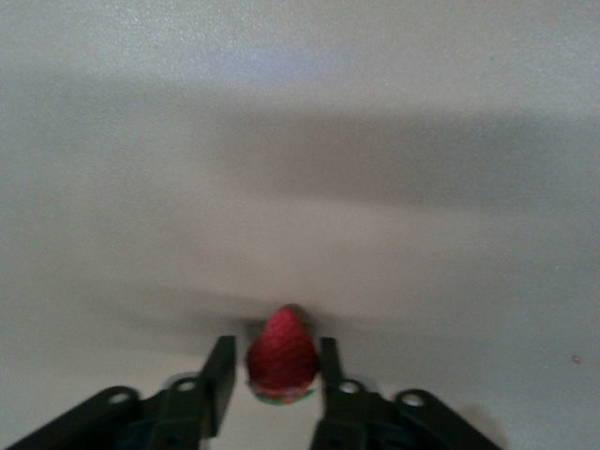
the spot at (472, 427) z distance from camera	0.097 meters
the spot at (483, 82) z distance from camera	0.123 meters
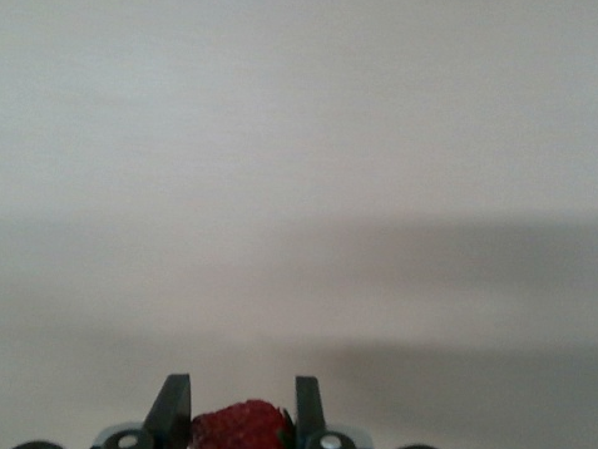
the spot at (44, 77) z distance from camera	0.239 meters
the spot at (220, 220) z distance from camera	0.238 meters
